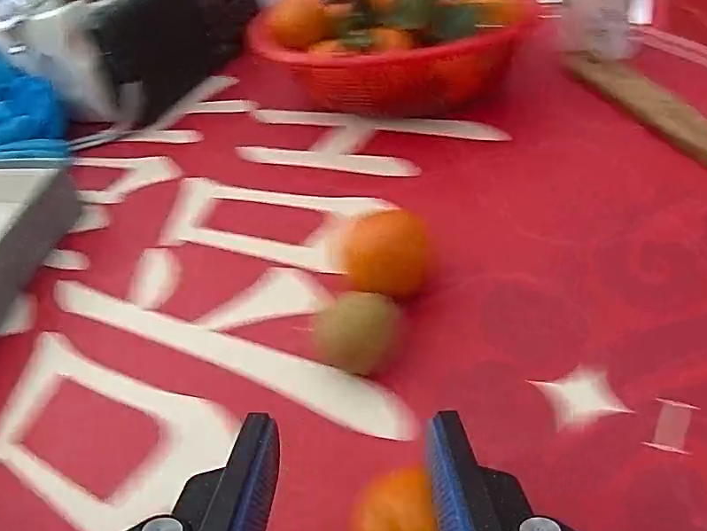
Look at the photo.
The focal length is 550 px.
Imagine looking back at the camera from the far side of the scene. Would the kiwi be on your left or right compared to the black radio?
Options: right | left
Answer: left
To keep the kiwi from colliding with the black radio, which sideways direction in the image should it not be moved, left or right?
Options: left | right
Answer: left
